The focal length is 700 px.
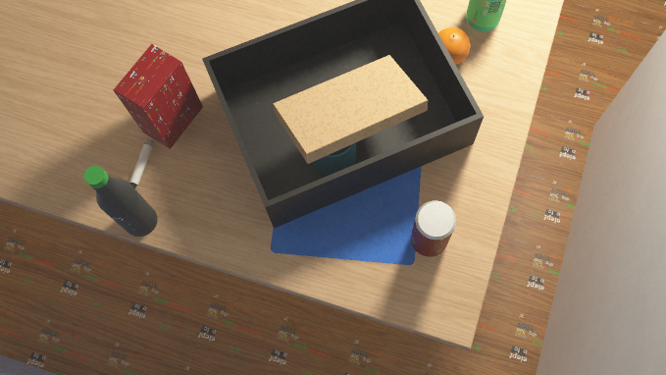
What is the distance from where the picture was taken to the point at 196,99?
4.291ft

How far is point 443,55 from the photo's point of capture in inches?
48.58

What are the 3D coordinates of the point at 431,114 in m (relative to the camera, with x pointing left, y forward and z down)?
(-0.185, 1.321, -0.138)

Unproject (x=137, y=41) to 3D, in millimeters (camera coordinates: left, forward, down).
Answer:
(382, 1401, -285)

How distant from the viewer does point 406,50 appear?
1.369 meters

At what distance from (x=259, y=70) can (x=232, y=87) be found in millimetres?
63

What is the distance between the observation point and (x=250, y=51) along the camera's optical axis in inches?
49.97

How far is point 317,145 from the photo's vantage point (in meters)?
1.139

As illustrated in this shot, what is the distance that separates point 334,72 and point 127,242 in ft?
3.150

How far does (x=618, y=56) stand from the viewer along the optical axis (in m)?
2.159

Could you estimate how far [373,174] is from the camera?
1.219 meters

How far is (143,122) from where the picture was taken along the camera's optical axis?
1.250 m

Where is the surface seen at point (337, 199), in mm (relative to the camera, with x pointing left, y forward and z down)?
(-9, 1264, 22)

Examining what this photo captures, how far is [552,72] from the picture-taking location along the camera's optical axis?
2.149 meters

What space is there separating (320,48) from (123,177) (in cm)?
43.9

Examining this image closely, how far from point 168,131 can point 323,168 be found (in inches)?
11.29
